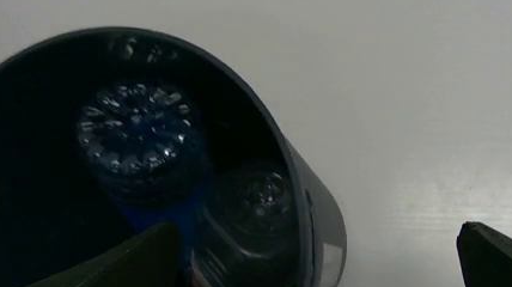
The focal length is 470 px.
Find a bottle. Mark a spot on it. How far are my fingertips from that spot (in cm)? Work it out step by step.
Where the fingertips would meet: at (318, 232), depth ≈ 14.9 cm
Bottle: at (141, 136), depth ≈ 23.3 cm
Ahead = object depth - fingertip depth = 23.3 - 14.9 = 8.4 cm
Right of the fingertips ≈ -8.9 cm
Down from the fingertips ≈ -3.5 cm
Total distance = √(ahead² + right² + down²) = √(8.4² + (-8.9)² + (-3.5)²) = 12.7 cm
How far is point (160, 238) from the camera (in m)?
0.13
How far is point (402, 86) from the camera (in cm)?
42.5
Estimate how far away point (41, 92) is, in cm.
23.5
